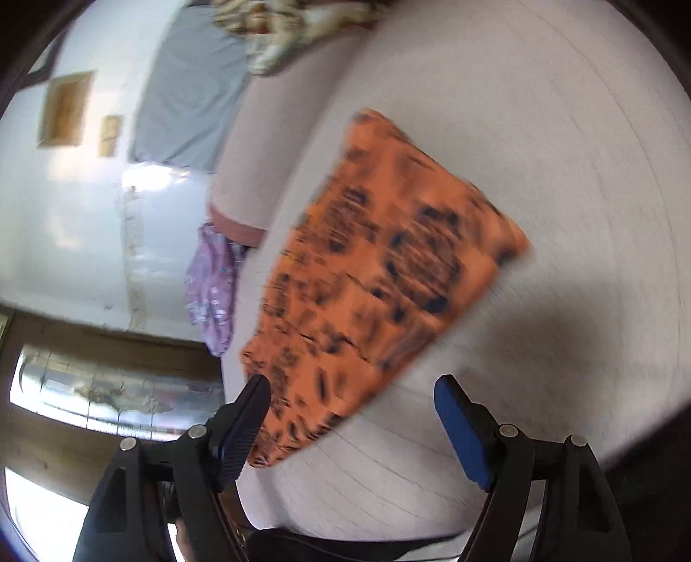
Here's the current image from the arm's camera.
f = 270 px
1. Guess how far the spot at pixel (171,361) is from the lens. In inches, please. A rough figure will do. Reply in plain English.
From the lens, the spot at pixel (171,361) is about 45 inches away.
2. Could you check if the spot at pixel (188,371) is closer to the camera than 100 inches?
Yes
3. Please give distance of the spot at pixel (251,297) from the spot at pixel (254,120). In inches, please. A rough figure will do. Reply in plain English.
The distance separating the spot at pixel (251,297) and the spot at pixel (254,120) is roughly 19 inches.
